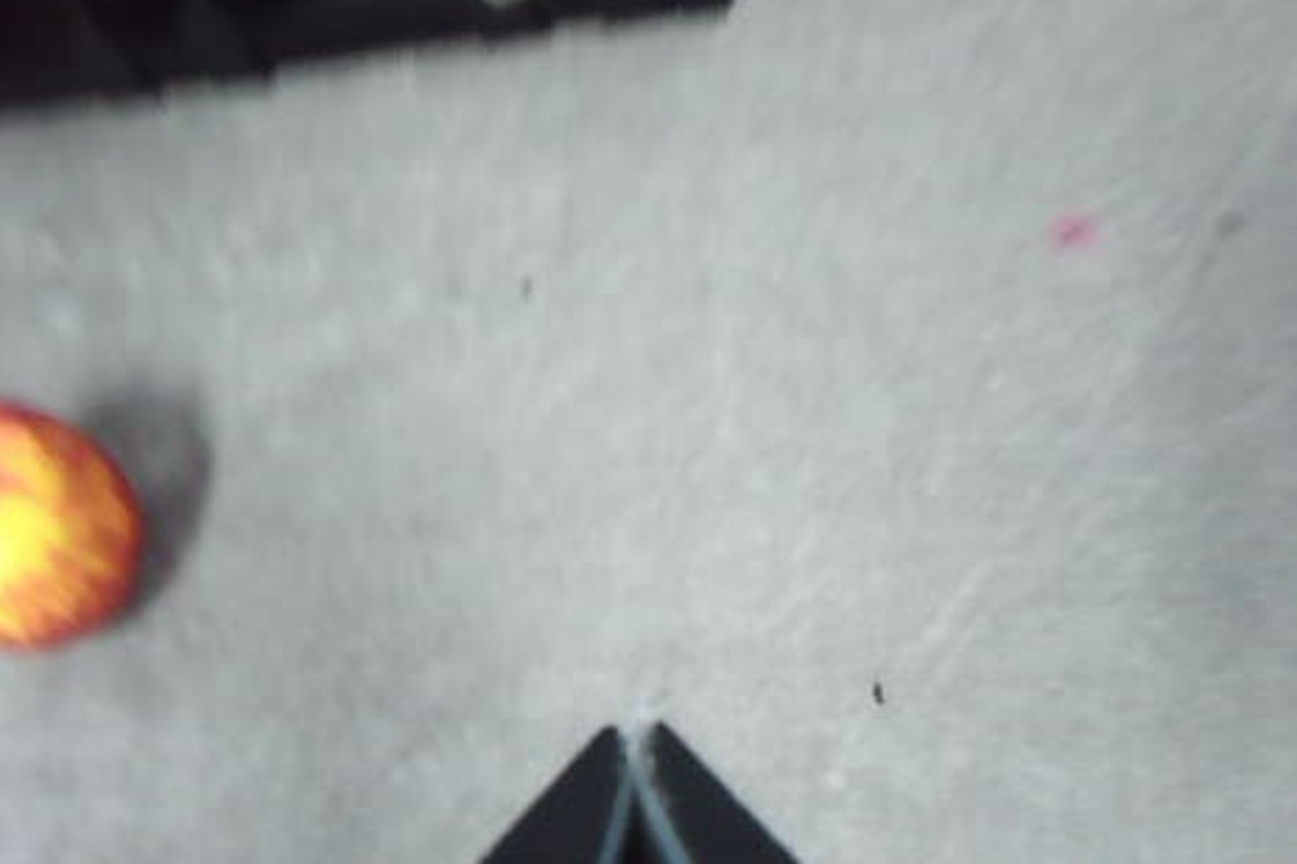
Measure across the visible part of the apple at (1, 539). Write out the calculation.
True span ≈ 7.2 cm
Edges: (1, 401), (1, 647)
Apparent span = 647 - 401 = 246 px
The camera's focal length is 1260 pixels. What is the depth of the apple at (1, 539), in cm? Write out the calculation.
Depth = focal length × true span / apparent span = 1260 × 7.2 / 246 = 36.9 cm
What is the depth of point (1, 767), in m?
0.411
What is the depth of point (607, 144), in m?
0.393
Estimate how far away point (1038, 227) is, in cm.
34.0
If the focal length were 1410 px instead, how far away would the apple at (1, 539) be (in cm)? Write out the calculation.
Depth = focal length × true span / apparent span = 1410 × 7.2 / 246 = 41.3 cm
